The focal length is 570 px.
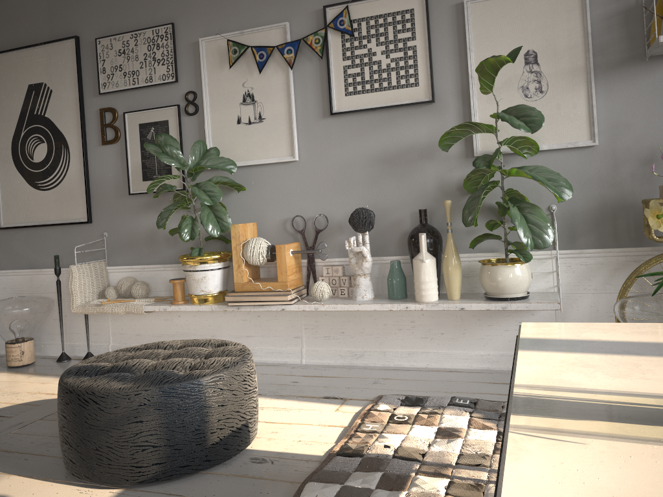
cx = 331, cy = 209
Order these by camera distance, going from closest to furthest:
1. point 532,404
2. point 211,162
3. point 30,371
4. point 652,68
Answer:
point 532,404, point 652,68, point 211,162, point 30,371

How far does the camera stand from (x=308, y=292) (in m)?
3.26

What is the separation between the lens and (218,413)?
1.97 m

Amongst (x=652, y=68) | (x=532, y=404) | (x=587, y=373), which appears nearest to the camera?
(x=532, y=404)

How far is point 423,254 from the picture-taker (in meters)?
2.74

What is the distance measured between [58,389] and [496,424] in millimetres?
1608

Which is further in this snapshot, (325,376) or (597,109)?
(325,376)

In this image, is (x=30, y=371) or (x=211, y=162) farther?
(x=30, y=371)

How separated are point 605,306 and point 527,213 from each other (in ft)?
2.13

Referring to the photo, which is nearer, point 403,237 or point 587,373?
point 587,373

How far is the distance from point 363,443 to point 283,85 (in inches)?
78.9

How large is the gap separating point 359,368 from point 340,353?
0.15 metres

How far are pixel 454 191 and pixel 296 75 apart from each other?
1115mm

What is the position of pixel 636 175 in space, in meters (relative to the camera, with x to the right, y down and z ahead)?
(1.44, -0.16, 2.70)

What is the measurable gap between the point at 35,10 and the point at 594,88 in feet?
11.7

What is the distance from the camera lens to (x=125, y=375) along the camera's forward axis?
2.00 m

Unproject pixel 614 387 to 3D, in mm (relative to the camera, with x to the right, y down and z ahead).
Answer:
(529, 334, 1070)

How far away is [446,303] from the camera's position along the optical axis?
2.71 m

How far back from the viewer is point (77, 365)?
220 centimetres

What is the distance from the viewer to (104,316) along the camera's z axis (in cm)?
377

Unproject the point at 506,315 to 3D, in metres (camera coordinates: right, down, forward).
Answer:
(0.89, 0.54, 2.91)

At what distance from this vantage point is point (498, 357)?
9.58 ft

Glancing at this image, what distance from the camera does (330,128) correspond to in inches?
126
